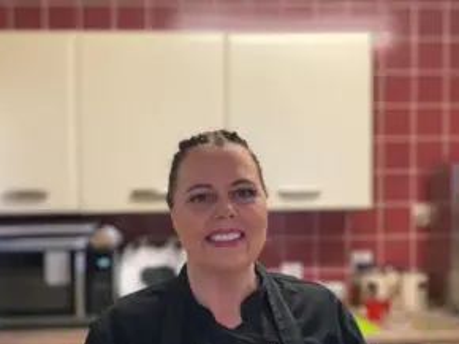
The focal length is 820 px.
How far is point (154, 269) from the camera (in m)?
2.977
